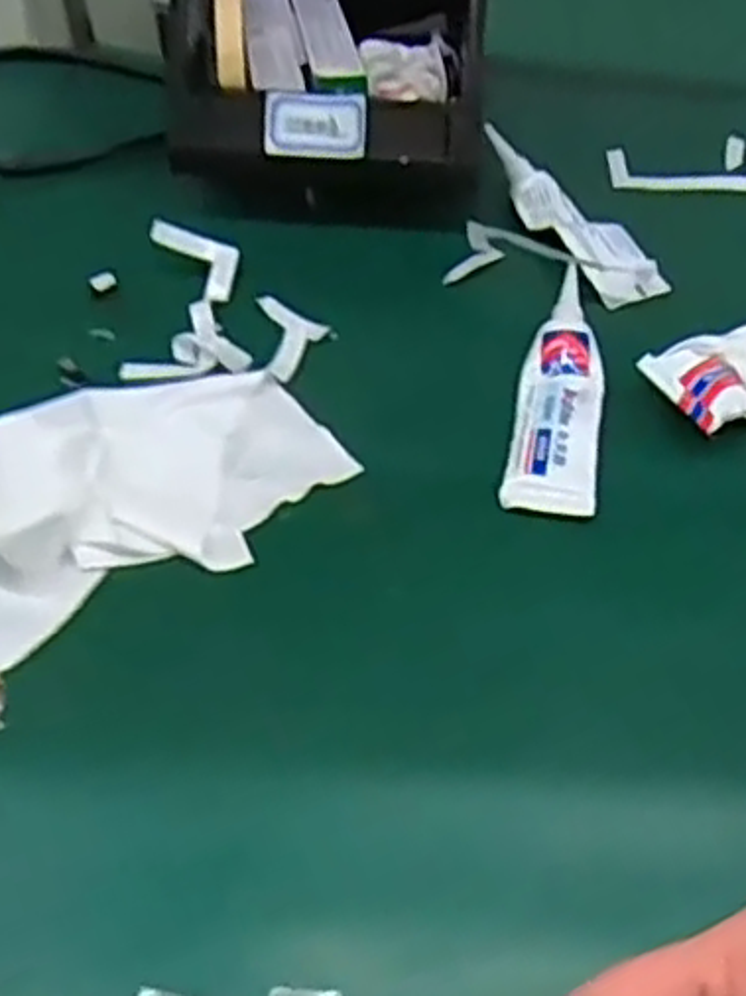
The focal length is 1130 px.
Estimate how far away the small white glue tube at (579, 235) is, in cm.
61.1
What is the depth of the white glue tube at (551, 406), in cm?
50.5
